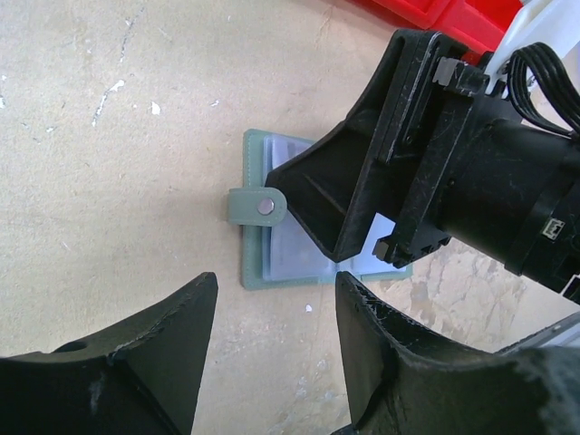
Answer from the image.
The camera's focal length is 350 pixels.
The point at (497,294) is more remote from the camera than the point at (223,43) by 0.167 meters.
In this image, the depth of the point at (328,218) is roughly 0.184 meters.
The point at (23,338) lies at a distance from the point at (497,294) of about 0.422 meters.
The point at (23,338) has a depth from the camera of 0.165 meters.
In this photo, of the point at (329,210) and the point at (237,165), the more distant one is the point at (237,165).
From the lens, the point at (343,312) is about 0.126 meters away.
